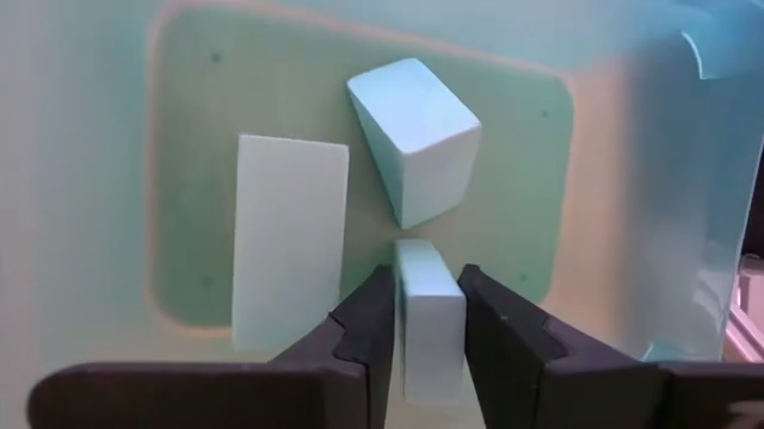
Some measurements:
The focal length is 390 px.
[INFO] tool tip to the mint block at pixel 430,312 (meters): 0.021
